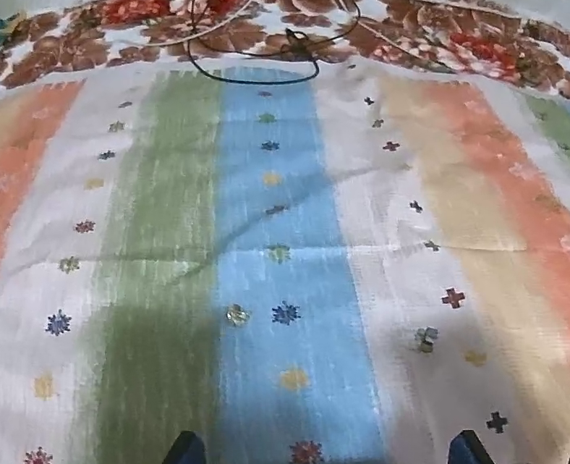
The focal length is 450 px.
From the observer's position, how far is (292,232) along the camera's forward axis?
40.9 centimetres

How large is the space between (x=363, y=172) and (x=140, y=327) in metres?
0.283

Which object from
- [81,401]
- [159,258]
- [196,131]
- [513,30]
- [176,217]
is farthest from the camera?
[513,30]

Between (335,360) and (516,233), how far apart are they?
260mm

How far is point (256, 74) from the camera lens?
25.65 inches

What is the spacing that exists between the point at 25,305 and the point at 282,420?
0.787 ft

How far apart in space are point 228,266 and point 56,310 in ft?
0.500

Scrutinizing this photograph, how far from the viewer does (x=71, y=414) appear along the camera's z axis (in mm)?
268

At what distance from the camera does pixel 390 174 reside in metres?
0.481

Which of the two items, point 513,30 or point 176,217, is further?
point 513,30

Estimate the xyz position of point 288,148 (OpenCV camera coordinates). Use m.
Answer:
(0.004, -0.097, 0.510)

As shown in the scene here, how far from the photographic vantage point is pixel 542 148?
590 millimetres

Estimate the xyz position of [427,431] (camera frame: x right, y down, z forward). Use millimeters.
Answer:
(99, 136, 275)

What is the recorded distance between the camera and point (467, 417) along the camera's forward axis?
0.281 m

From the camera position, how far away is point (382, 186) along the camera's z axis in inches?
18.18

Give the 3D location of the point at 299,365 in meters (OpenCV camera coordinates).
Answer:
(0.010, 0.097, 0.313)

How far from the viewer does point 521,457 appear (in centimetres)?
25.6

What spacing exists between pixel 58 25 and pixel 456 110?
767 millimetres

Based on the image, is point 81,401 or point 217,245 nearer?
point 81,401

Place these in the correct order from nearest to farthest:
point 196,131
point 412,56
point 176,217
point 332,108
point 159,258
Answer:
point 159,258 < point 176,217 < point 196,131 < point 332,108 < point 412,56

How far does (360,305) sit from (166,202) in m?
0.216

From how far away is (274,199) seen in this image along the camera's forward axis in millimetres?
444

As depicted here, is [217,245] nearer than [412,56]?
Yes
